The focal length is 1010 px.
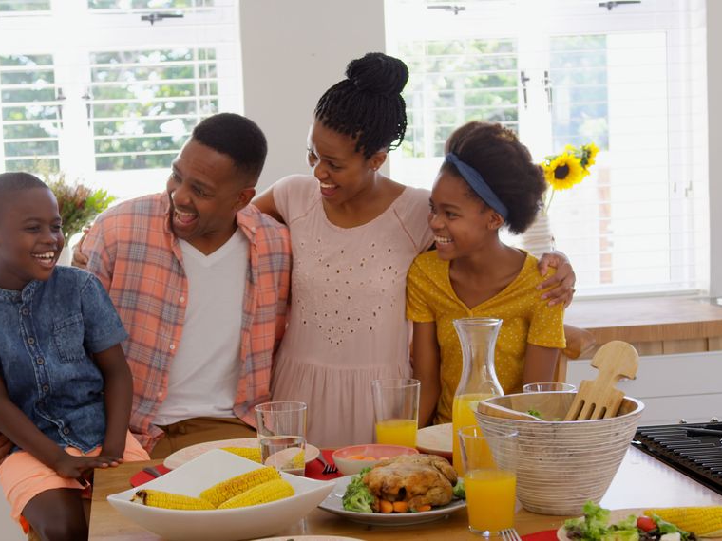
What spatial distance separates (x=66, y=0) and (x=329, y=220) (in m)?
1.75

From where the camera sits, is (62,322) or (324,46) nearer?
(62,322)

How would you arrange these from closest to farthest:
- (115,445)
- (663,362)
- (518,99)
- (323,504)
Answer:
(323,504) < (115,445) < (663,362) < (518,99)

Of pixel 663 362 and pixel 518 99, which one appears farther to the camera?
pixel 518 99

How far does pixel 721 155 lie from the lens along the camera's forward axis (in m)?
3.71

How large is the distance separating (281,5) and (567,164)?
1088 mm

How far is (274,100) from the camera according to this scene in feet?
11.2

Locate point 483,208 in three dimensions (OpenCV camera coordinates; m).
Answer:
(0.25, -0.13, 2.10)

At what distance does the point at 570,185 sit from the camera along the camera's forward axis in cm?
320

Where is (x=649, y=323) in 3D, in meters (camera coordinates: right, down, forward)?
(0.89, 0.16, 3.14)

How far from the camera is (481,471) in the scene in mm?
1342

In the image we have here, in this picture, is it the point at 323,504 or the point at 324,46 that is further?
the point at 324,46

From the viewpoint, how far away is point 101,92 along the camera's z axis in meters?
3.54

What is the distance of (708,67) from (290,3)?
59.9 inches

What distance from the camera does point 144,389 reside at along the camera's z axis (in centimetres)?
216

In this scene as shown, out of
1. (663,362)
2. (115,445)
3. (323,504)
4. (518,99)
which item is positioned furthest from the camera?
(518,99)

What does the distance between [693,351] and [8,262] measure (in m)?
2.16

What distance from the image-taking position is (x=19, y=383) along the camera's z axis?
75.4 inches

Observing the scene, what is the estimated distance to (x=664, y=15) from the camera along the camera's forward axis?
3.79 meters

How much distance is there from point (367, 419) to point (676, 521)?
1.04m

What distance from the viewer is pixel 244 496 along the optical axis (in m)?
1.32

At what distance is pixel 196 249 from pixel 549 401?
3.21 feet

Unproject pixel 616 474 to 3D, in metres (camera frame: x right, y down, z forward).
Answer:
(0.38, 0.30, 1.52)
